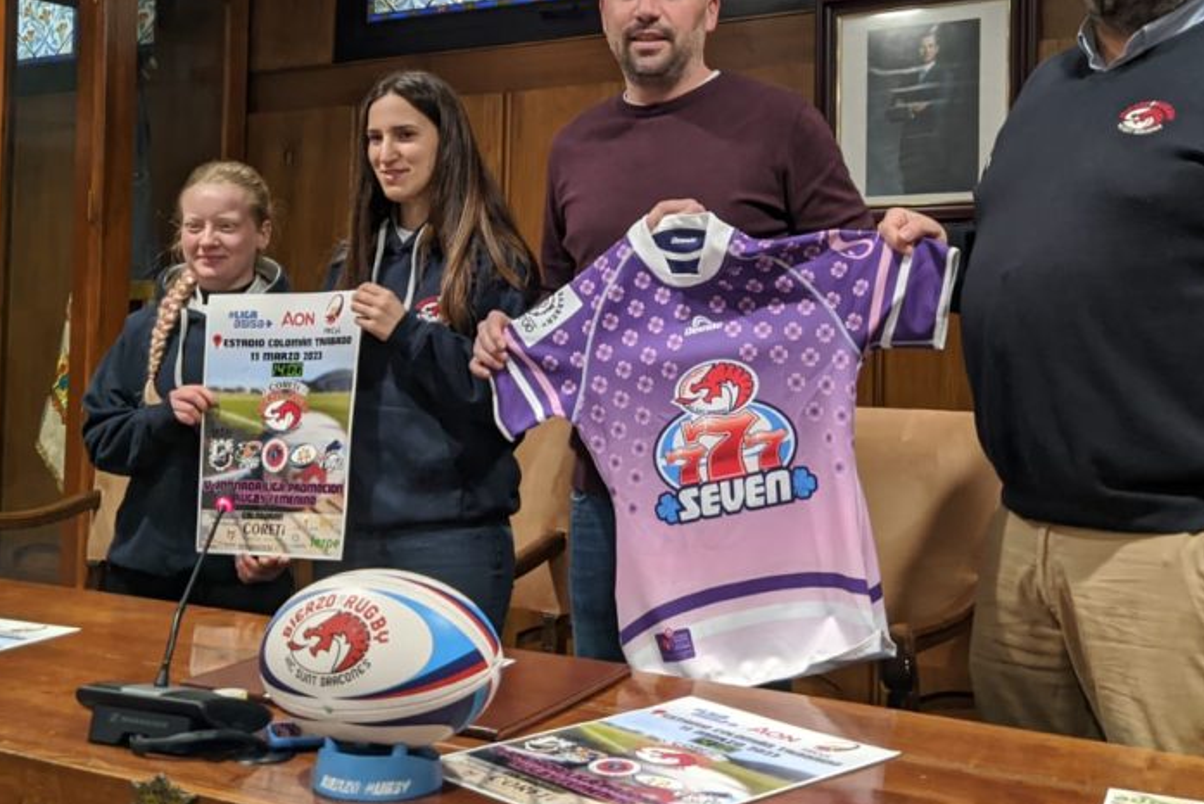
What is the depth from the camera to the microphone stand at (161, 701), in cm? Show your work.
Edge pixels: (219, 498), (217, 756)
Real span across the view ≈ 24.0 cm
Span in pixels = √((219 − 217)² + (756 − 498)²) = 258 px
Focal length ≈ 1420 px
Depth = focal length × real span / span in pixels = 1420 × 24.0 / 258 = 132.1 cm
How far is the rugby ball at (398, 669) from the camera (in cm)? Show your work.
Edge pixels: (257, 660), (509, 660)
Real span across the view ≈ 20.9 cm
Span in pixels = 509 − 257 = 252 px
Depth = focal length × real span / span in pixels = 1420 × 20.9 / 252 = 117.8 cm
